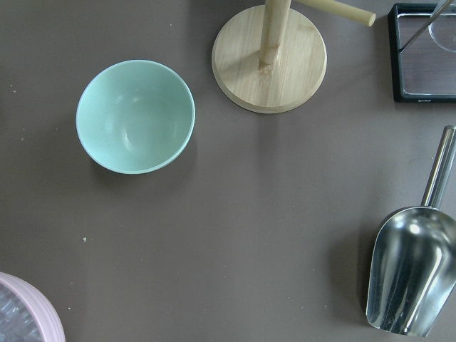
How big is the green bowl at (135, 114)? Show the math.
Real size ≈ 13.4 cm
Opposite edges: (76, 116), (194, 116)
Size in the image = 194 - 76 = 118 px
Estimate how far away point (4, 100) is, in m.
0.439
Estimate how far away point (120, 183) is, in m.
0.416
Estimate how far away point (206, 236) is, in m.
0.402
